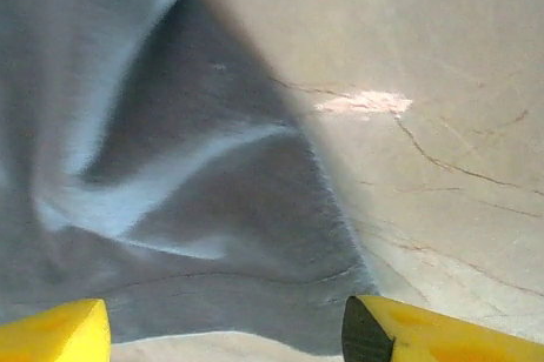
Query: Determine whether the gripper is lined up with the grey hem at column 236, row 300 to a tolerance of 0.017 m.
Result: No.
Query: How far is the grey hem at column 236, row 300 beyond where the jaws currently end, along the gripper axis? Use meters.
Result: 0.042 m.
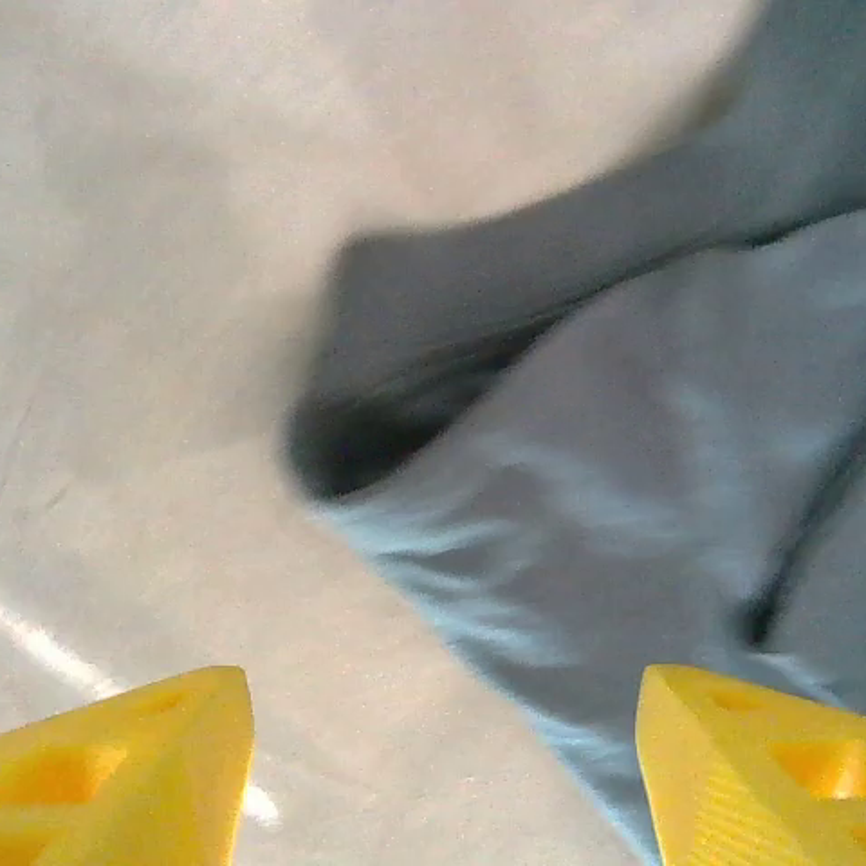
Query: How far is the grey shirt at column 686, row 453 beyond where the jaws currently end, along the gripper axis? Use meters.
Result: 0.107 m.
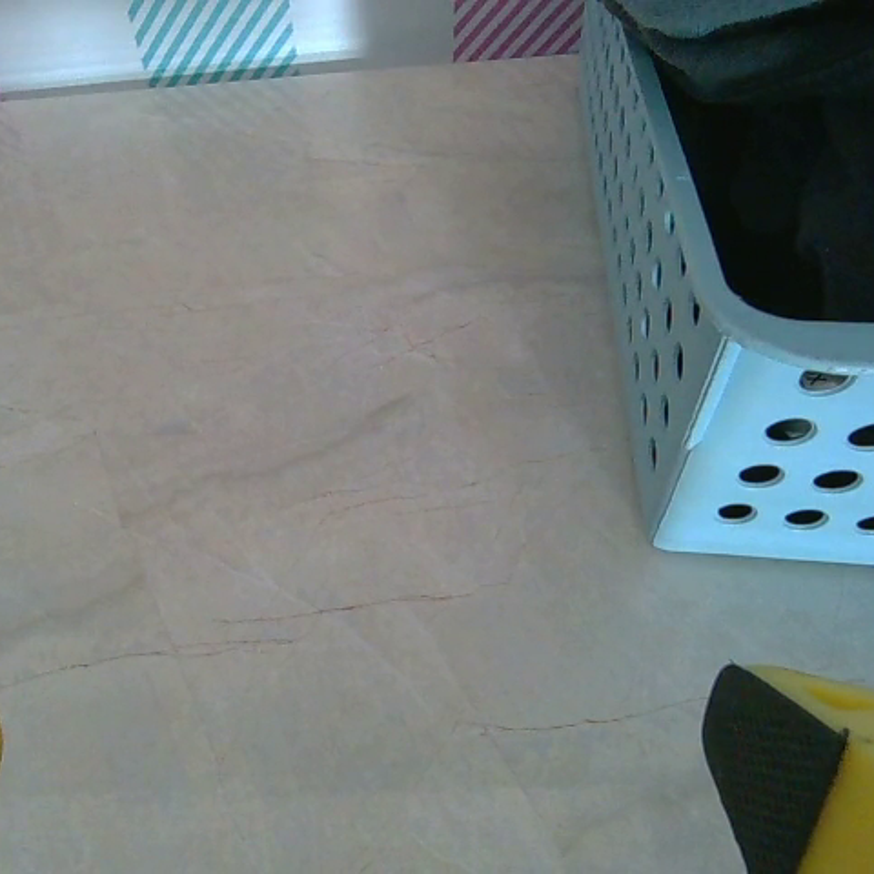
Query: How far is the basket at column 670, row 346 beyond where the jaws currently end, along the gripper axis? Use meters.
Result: 0.084 m.
